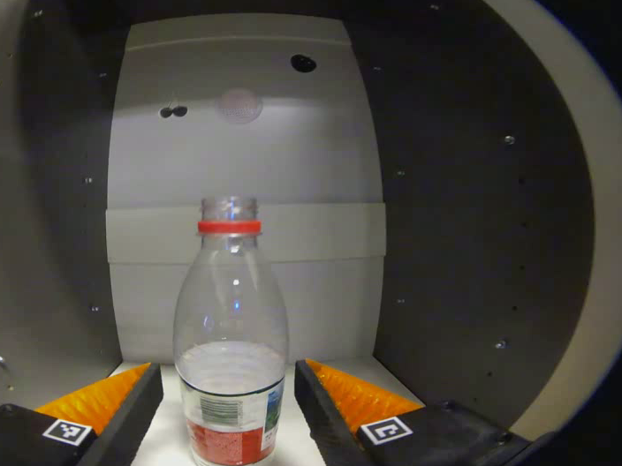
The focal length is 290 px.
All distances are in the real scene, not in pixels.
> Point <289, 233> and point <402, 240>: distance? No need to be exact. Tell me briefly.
I get 14 cm.
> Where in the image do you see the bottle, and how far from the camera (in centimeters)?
<231, 334>, 13 cm
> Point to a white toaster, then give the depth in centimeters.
I'd need a view that shows the white toaster, and this one doesn't.
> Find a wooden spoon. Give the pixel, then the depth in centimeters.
I don't see the wooden spoon anywhere in the frame.
